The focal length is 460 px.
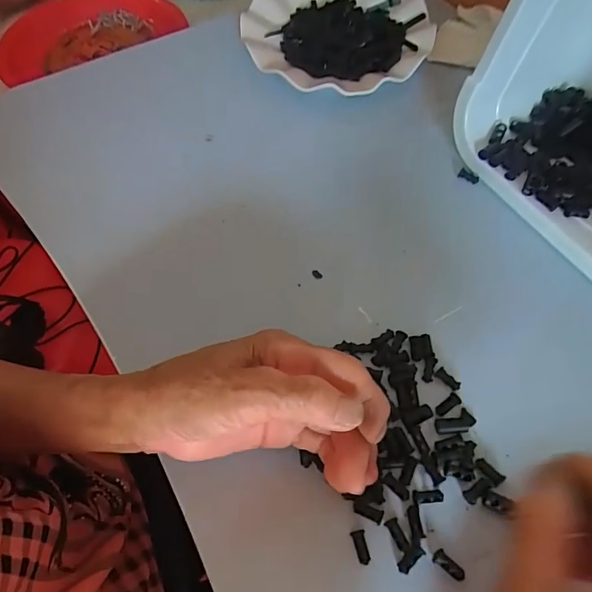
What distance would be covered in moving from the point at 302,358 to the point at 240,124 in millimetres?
312

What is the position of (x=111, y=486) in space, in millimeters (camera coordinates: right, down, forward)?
(-153, 157, 372)

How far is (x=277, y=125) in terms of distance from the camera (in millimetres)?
447

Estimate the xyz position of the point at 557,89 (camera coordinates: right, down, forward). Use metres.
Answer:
(0.218, -0.173, 0.393)

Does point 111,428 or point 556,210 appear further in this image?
point 556,210

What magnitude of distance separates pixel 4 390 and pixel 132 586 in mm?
172

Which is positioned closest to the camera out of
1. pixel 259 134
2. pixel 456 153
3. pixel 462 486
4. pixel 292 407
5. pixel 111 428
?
pixel 292 407

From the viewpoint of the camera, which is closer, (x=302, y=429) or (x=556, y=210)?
(x=302, y=429)

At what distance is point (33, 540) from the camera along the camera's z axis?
242 millimetres

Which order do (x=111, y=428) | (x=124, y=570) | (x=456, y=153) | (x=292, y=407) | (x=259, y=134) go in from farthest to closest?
(x=259, y=134)
(x=456, y=153)
(x=124, y=570)
(x=111, y=428)
(x=292, y=407)

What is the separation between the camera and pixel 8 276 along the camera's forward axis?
0.621 m

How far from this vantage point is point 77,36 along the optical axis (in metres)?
0.627

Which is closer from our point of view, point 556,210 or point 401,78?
point 556,210

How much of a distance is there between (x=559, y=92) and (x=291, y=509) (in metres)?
0.393

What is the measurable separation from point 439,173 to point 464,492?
0.831 ft

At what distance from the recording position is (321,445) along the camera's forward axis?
255mm

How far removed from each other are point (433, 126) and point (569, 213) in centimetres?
13.0

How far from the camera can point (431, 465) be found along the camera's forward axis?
0.271m

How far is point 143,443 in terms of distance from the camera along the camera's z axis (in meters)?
0.233

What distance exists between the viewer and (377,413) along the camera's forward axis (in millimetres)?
226

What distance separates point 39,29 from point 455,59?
581 millimetres

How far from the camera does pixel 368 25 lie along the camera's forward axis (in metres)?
0.449

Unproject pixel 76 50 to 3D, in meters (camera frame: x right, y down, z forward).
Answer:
(-0.305, -0.339, 0.623)
